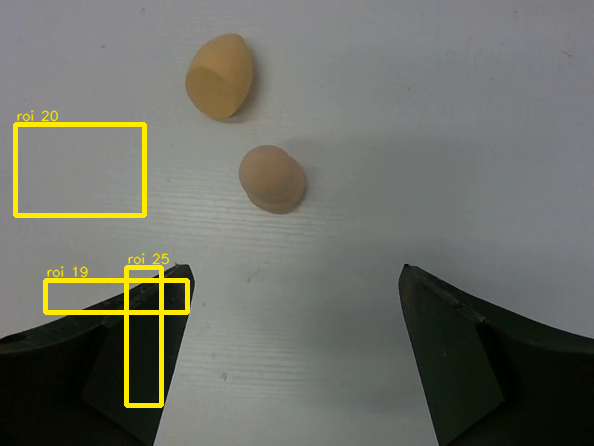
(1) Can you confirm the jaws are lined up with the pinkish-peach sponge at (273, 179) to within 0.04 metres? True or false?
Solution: true
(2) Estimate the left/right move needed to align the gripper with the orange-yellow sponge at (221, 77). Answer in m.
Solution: 0.045 metres left
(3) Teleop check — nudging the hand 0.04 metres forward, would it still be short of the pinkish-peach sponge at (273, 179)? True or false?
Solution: true
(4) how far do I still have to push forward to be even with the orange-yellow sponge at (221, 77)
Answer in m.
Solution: 0.128 metres
